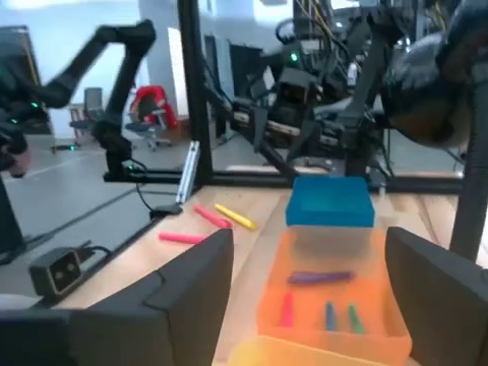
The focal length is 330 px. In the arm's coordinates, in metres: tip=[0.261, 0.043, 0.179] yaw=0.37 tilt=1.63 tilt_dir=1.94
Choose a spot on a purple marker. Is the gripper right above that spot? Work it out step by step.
Purple marker: pixel (319, 275)
Where the gripper would land: below the image
Error right in the image ≈ 0.037 m
Error up in the image ≈ 0.272 m
Image right, in the arm's axes = (cos(yaw), sin(yaw)) = (cos(0.37), sin(0.37)) = (0.932, 0.362)
Image up, in the arm's axes = (-sin(yaw), cos(yaw)) = (-0.362, 0.932)
Move = error right * image right + error up * image up = 0.037 * (0.932, 0.362) + 0.272 * (-0.362, 0.932) = (-0.064, 0.267) m
Target = tip + move = (0.261, 0.043) + (-0.064, 0.267) = (0.197, 0.310) m
Distance to move = sqrt((-0.064)^2 + 0.267^2) = 0.275 m
Lined up (within 0.02 m)? 0.275 >= 0.02, so no
